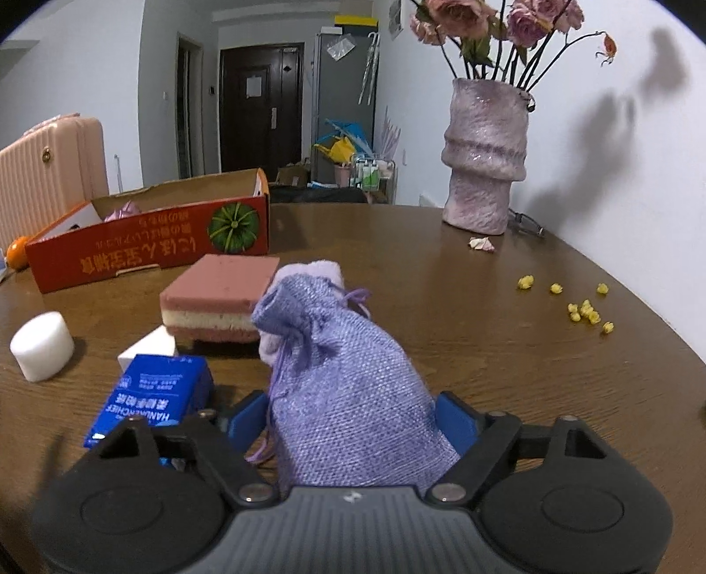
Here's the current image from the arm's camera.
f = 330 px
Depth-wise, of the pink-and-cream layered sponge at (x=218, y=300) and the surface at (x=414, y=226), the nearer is the pink-and-cream layered sponge at (x=218, y=300).
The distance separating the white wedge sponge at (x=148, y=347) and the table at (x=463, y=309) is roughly 0.25 metres.
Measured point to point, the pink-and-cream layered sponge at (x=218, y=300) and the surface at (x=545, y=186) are 0.65 metres apart.
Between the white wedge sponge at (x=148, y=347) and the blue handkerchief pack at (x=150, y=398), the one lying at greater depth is the white wedge sponge.
